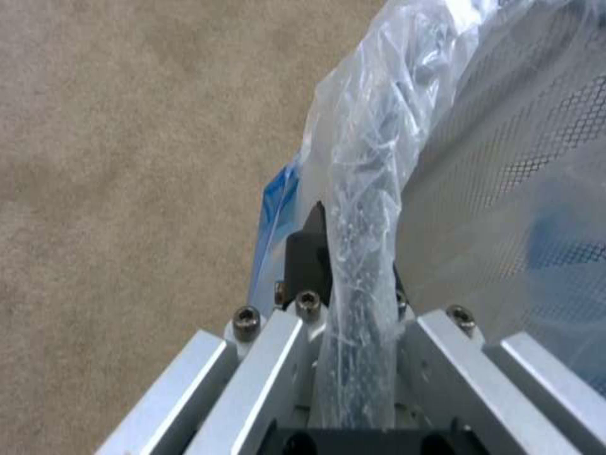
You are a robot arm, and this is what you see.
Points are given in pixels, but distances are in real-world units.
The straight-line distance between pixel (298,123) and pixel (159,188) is 0.24 metres.
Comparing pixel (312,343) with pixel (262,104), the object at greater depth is pixel (262,104).
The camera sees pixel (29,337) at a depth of 0.34 metres.
